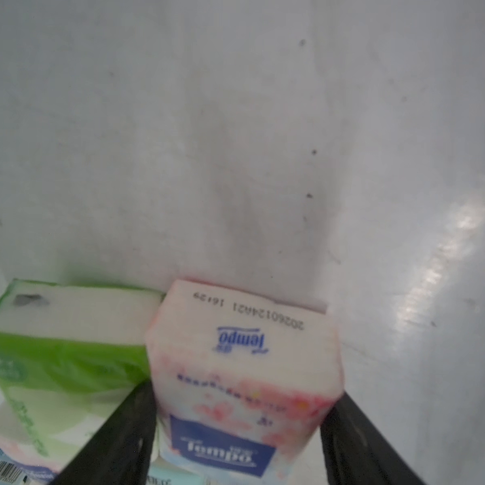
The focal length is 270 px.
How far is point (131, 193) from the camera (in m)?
0.080
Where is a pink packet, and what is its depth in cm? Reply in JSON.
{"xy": [238, 349], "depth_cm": 7.6}
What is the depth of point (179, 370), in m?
0.075
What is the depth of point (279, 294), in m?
0.088
